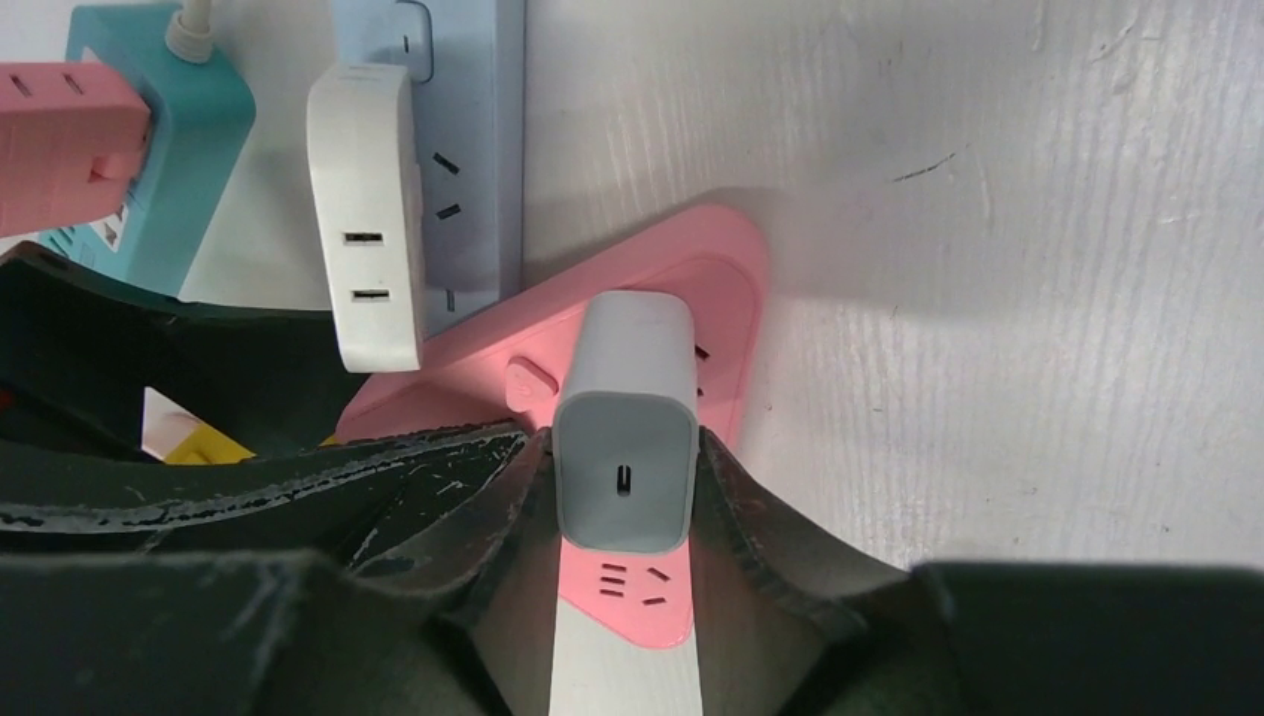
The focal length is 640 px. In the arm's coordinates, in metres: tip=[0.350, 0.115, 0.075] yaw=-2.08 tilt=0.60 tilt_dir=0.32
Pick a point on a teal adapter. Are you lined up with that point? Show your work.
Teal adapter: at (163, 134)
Spot straight below the gripper: (619, 432)
Error right in the picture ~ -0.189 m
Error up in the picture ~ 0.049 m
Picture right, in the arm's axes = (cos(yaw), sin(yaw)) = (cos(-2.08), sin(-2.08)) = (-0.487, -0.873)
Picture up, in the arm's axes = (-sin(yaw), cos(yaw)) = (0.873, -0.487)
Move = error right * picture right + error up * picture up = -0.189 * (-0.487, -0.873) + 0.049 * (0.873, -0.487) = (0.135, 0.141) m
Goal = tip + move = (0.350, 0.115) + (0.135, 0.141) = (0.485, 0.256) m
Distance to move = sqrt(0.135**2 + 0.141**2) = 0.195 m
Lined up (within 0.02 m)? 0.195 >= 0.02, so no
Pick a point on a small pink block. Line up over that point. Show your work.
Small pink block: at (61, 126)
Spot straight below the gripper: (619, 432)
Error right in the picture ~ -0.187 m
Error up in the picture ~ 0.055 m
Picture right, in the arm's axes = (cos(yaw), sin(yaw)) = (cos(-2.08), sin(-2.08)) = (-0.487, -0.873)
Picture up, in the arm's axes = (-sin(yaw), cos(yaw)) = (0.873, -0.487)
Move = error right * picture right + error up * picture up = -0.187 * (-0.487, -0.873) + 0.055 * (0.873, -0.487) = (0.139, 0.136) m
Goal = tip + move = (0.350, 0.115) + (0.139, 0.136) = (0.489, 0.251) m
Distance to move = sqrt(0.139**2 + 0.136**2) = 0.194 m
Already lined up (within 0.02 m)? 0.194 >= 0.02, so no
